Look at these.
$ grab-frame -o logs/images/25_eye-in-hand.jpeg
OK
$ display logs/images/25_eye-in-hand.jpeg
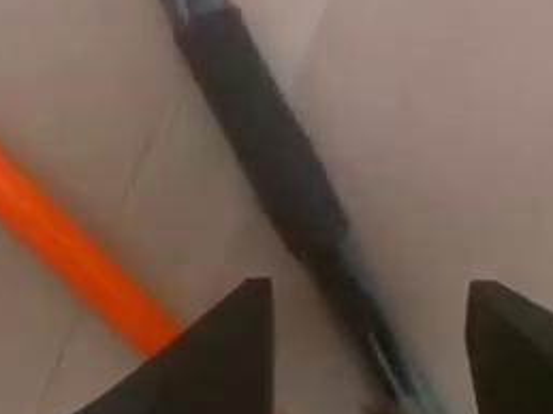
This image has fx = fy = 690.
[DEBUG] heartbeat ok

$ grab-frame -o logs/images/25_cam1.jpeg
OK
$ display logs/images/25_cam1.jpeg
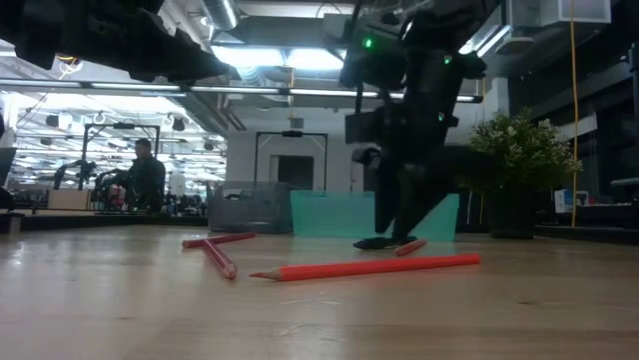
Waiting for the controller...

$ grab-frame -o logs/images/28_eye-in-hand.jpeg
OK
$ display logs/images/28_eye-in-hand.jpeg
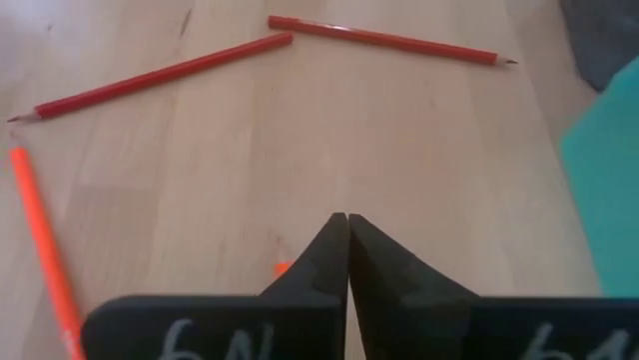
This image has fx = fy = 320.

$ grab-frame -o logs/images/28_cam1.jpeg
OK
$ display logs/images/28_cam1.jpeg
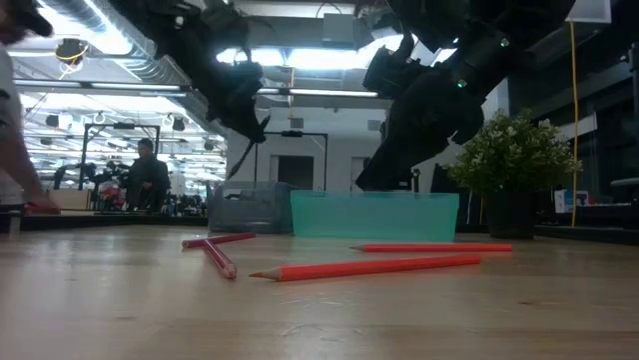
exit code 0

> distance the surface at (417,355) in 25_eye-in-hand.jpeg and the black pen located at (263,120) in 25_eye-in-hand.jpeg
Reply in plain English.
Roughly 5.2 centimeters.
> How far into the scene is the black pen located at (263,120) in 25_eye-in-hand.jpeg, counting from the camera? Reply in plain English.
11.0 centimeters, roughly.
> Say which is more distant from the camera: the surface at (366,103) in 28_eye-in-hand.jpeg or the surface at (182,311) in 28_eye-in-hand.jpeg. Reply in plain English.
The farther one is the surface at (366,103) in 28_eye-in-hand.jpeg.
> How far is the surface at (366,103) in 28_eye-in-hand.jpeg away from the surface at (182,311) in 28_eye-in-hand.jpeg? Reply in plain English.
Close to 19.0 centimeters.
